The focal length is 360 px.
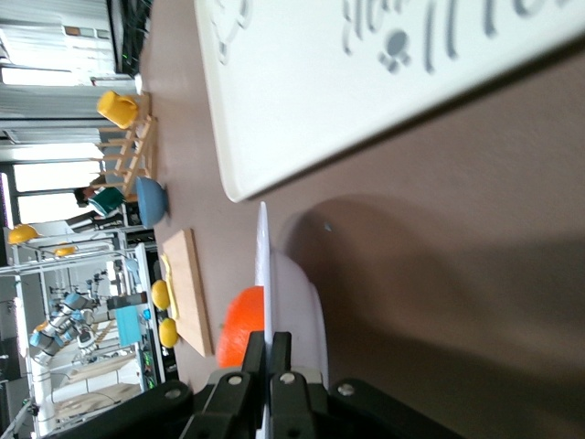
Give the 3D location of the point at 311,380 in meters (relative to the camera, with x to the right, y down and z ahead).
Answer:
(0.006, 0.056, 0.124)

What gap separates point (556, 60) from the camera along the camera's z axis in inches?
4.63

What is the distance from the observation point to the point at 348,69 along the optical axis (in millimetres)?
206

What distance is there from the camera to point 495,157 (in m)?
0.140

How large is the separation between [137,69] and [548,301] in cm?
119.9

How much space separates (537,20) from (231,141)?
0.316 metres

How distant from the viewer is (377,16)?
18.1 cm

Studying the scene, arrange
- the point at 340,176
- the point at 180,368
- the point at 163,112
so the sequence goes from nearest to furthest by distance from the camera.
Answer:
the point at 340,176 < the point at 163,112 < the point at 180,368

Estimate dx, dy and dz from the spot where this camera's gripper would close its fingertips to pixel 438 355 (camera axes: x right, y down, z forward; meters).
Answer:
(0.083, 0.008, 0.014)

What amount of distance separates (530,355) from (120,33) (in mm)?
1217

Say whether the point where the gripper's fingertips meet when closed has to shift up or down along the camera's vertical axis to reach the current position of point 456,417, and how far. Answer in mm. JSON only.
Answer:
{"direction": "down", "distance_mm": 37}

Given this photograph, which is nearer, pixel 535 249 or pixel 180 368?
pixel 535 249

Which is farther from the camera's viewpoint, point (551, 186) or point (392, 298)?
point (392, 298)

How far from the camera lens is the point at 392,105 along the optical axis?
0.591 ft

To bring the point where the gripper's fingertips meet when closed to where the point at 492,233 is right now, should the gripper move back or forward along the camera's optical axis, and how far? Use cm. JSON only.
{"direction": "back", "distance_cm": 1.9}

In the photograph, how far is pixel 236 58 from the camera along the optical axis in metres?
0.355

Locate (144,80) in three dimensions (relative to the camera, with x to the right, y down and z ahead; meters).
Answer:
(-0.417, -0.389, 0.977)

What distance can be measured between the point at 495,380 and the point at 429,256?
0.197 ft

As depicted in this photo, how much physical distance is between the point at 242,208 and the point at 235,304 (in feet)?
0.690

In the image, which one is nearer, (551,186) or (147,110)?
(551,186)

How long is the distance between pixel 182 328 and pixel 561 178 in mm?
863

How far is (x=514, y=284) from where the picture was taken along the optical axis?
0.140 m

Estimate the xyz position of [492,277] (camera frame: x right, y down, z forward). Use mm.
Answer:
(83, 24, 147)

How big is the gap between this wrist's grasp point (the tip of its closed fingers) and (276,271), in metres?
0.042

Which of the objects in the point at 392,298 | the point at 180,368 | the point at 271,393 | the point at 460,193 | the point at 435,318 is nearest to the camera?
the point at 271,393

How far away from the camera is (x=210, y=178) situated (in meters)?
0.515

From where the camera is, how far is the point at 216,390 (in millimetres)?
111
